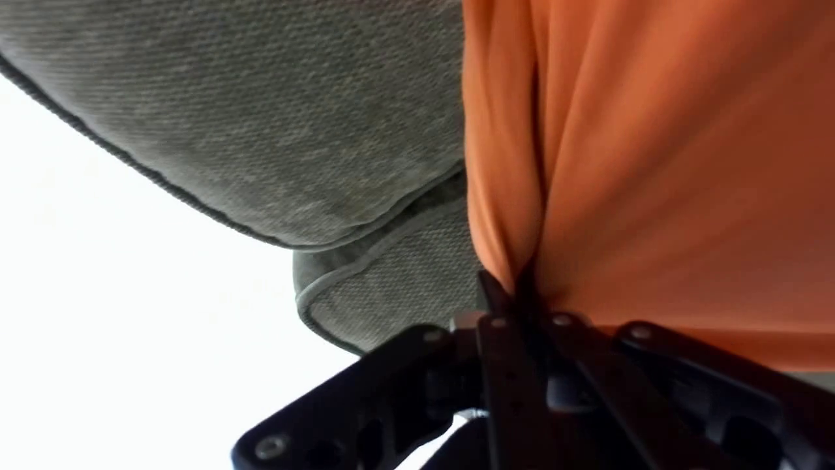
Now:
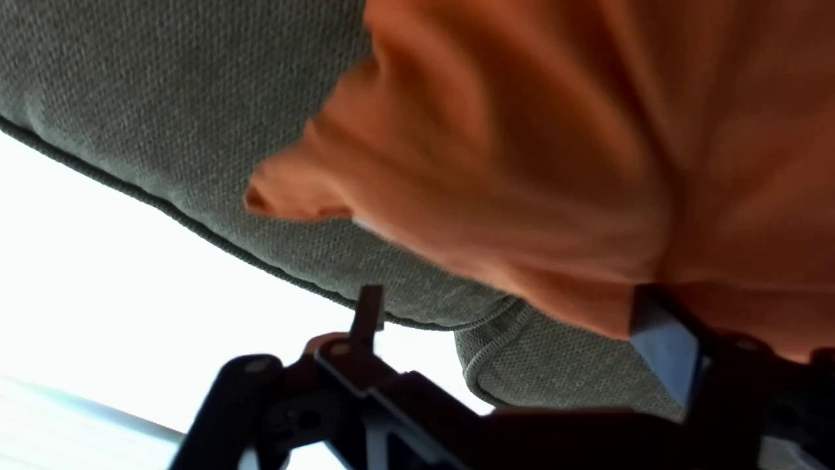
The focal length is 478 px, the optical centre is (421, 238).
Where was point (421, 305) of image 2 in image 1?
[265, 214]
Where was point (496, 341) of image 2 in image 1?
[341, 270]
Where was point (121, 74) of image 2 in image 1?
out of view
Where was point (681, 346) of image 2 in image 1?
on the gripper
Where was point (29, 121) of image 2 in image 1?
out of view
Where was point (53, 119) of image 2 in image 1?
out of view
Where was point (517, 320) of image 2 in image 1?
[369, 253]
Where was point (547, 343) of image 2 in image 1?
[394, 281]
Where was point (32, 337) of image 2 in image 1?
out of view
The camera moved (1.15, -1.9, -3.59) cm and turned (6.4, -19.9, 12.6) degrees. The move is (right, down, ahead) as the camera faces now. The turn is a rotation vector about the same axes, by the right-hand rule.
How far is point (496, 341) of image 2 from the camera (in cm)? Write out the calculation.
Match in image 1: (341, 270)
Lens distortion: small
Corrected for the turn = (341, 270) rotated by (-6.4, 19.9, -12.6) degrees = (523, 323)
Shift in x = 523 - 496 = 27 px
Pixels from centre = 523 - 421 = 102 px
Depth = (focal length · move right - pixels from centre · move ahead) / shift = (478 · 1.15 - 102 · (-3.59)) / 27 = (549.7 - (-366.18)) / 27 = 915.88 / 27 = 33.9 cm
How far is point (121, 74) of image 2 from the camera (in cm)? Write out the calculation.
Match in image 1: out of view, so can't triangulate
Estimated depth ≈ 20.7 cm
